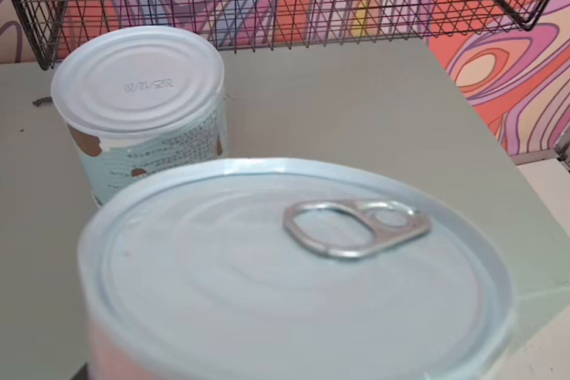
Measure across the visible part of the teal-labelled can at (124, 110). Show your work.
Physical size ≈ 6.9 cm
Edge pixels: (70, 133), (224, 70)
Apparent size = sqrt((224 - 70)^2 + (133 - 70)^2) = 166 px
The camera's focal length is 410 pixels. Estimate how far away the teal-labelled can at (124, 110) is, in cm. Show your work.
Depth = focal length * physical size / apparent size = 410 * 6.9 / 166 = 17.0 cm
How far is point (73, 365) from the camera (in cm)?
16.2
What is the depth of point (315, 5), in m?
0.487
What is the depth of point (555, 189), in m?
0.697
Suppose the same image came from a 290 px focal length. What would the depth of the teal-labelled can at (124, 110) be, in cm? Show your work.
Depth = focal length * physical size / apparent size = 290 * 6.9 / 166 = 12.1 cm
